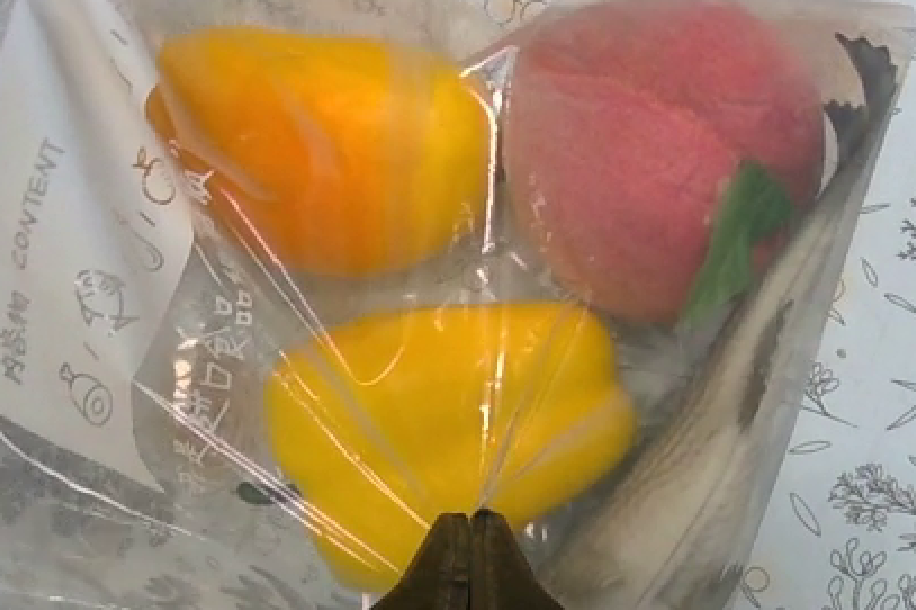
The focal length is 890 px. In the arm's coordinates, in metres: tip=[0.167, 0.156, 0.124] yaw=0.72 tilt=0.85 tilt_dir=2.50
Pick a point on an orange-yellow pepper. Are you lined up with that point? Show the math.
Orange-yellow pepper: pixel (361, 129)
Going straight down, the gripper lands at: (564, 470)
Offset right in the image ≈ -0.044 m
Offset up in the image ≈ 0.088 m
Image right, in the arm's axes = (cos(yaw), sin(yaw)) = (cos(0.72), sin(0.72)) = (0.752, 0.659)
Image up, in the arm's axes = (-sin(yaw), cos(yaw)) = (-0.659, 0.752)
Move = offset right × image right + offset up × image up = -0.044 × (0.752, 0.659) + 0.088 × (-0.659, 0.752) = (-0.091, 0.037) m
Target = tip + move = (0.167, 0.156) + (-0.091, 0.037) = (0.076, 0.193) m
Length of the move = √((-0.091)² + 0.037²) = 0.098 m
Lined up (within 0.02 m)? 0.098 ≥ 0.02, so no
